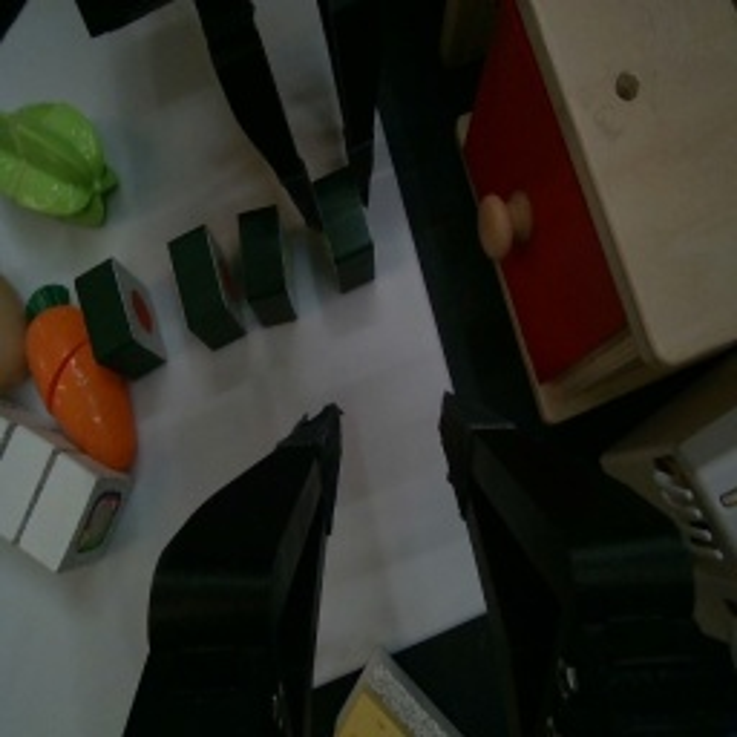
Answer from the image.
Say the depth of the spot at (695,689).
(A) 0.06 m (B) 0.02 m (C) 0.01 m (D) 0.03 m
A
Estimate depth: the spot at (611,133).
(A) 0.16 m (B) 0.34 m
A
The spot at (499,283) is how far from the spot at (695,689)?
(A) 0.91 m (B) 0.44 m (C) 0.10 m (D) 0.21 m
D
